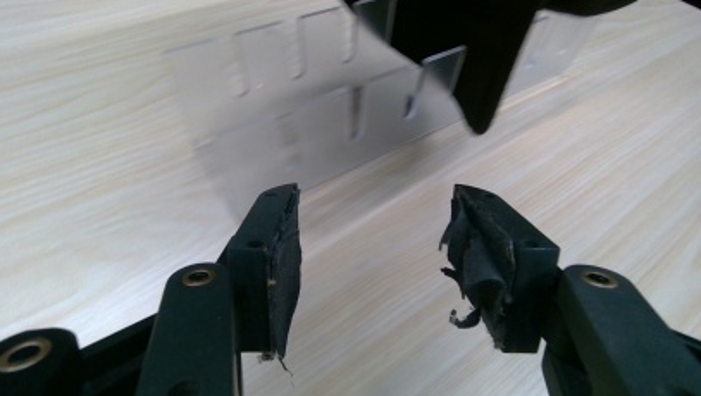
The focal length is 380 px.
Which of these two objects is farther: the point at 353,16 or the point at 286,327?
the point at 353,16

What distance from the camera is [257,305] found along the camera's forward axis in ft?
0.25

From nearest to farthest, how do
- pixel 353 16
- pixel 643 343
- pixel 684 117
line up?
pixel 643 343, pixel 353 16, pixel 684 117

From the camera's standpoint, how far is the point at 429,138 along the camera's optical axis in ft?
0.86

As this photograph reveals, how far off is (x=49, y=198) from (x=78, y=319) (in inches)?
3.10

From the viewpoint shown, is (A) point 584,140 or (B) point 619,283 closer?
(B) point 619,283

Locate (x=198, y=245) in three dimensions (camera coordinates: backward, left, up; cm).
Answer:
(-19.8, 8.1, -2.5)

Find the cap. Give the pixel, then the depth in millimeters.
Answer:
(486,61), 182 millimeters

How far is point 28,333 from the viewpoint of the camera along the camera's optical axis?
0.06 meters

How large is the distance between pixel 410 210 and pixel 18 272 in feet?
0.68

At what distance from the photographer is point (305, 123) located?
173 mm

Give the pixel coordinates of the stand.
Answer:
[324,102]

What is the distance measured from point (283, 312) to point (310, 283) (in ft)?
0.35

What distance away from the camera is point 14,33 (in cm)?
28.8

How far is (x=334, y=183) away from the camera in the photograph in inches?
9.09

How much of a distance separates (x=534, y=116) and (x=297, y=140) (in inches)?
7.95

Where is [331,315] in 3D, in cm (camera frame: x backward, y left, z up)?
(-18.3, 0.9, -5.8)

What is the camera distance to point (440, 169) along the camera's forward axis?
0.25m

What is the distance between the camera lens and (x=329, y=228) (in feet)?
0.70
